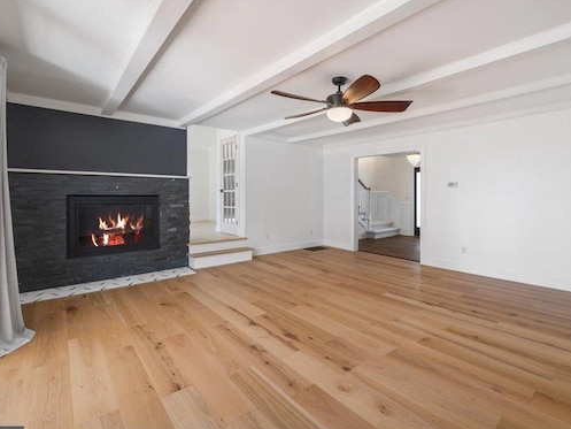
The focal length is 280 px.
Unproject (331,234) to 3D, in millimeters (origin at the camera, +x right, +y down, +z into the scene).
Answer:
(1187, 478, 6869)

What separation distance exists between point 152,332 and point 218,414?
133 centimetres

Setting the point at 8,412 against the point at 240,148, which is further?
the point at 240,148

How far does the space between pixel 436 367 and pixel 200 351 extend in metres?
1.84

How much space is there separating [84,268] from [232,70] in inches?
136

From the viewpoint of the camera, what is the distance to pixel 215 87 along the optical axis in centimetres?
343

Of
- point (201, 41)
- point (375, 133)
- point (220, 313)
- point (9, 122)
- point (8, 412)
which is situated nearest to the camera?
point (8, 412)

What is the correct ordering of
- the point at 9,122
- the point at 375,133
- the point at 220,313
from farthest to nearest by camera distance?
the point at 375,133, the point at 9,122, the point at 220,313

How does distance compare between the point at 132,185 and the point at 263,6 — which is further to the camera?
the point at 132,185

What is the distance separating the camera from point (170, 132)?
493 centimetres

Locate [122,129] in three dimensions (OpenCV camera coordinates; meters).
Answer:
(-2.48, -1.32, 4.55)

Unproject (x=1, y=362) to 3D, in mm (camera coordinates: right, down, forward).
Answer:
(-2103, 1106, 2356)

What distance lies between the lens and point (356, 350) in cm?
228

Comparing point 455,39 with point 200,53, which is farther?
point 200,53

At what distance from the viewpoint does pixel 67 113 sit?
4.18 m

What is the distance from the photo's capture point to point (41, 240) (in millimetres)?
3998

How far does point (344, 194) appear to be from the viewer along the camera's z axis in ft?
21.4

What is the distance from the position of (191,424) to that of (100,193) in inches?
147

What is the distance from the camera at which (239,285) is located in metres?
4.02

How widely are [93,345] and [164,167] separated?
9.94ft

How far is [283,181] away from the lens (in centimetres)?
631

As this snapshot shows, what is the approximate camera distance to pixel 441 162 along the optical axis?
15.4ft

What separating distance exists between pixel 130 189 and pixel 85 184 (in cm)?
54
